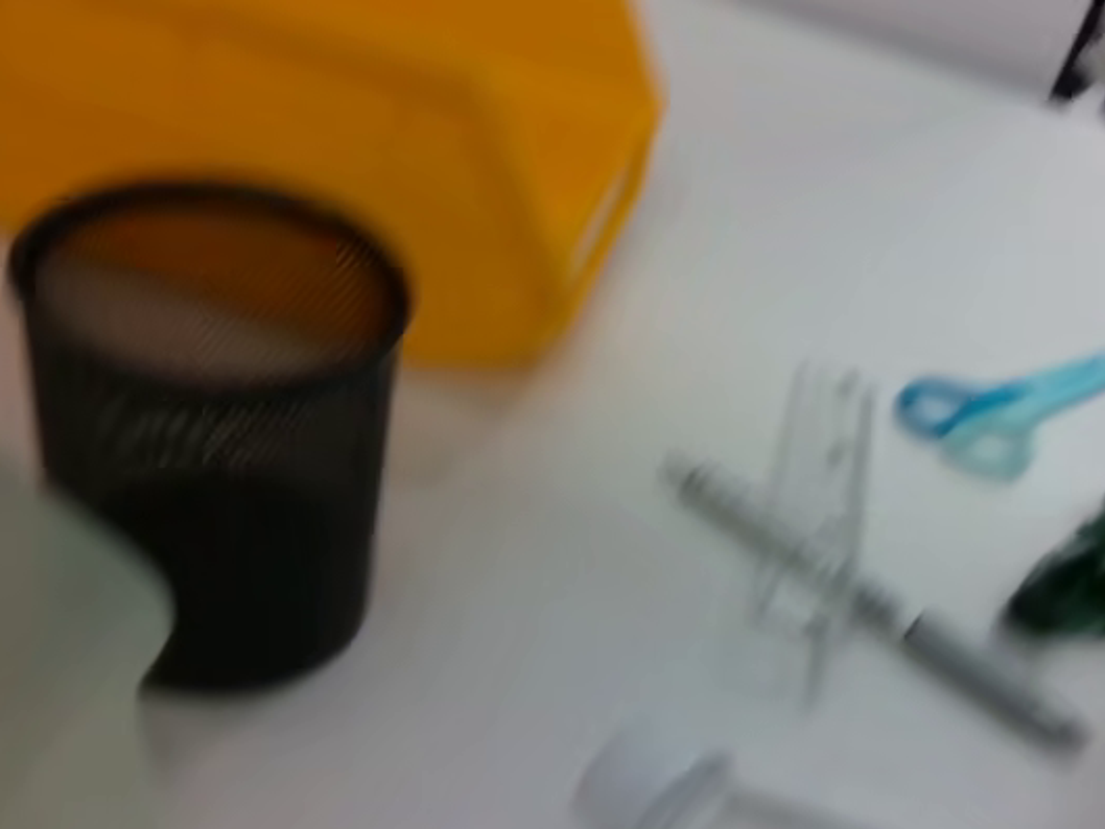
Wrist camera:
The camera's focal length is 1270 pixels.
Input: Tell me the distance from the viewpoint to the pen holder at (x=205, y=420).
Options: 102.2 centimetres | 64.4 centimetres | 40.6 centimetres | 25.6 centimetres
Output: 25.6 centimetres
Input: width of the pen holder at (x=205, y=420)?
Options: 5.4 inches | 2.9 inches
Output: 2.9 inches
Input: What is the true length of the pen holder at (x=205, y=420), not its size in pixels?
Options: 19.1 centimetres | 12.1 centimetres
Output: 12.1 centimetres
